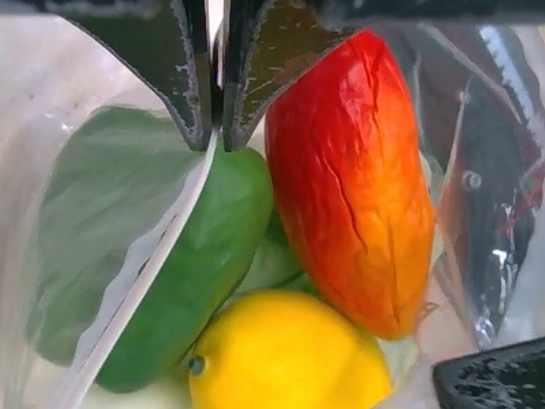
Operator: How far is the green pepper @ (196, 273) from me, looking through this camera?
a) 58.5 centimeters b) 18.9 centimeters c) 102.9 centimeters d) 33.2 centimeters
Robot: b
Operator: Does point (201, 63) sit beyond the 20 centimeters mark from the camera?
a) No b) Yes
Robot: a
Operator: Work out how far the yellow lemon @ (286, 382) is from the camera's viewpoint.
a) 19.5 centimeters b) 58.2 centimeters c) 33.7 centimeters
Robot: a
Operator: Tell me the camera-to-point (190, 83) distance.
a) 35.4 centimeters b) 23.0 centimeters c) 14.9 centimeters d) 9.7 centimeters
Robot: d
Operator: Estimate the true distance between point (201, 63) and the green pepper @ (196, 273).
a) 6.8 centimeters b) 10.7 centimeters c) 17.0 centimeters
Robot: b
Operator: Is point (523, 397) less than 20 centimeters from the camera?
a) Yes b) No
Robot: a
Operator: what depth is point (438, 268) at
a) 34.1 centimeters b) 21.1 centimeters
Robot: b
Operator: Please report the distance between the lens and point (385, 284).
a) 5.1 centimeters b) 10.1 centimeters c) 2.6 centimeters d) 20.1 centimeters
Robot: d
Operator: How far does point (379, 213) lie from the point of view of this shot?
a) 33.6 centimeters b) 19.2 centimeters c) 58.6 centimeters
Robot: b
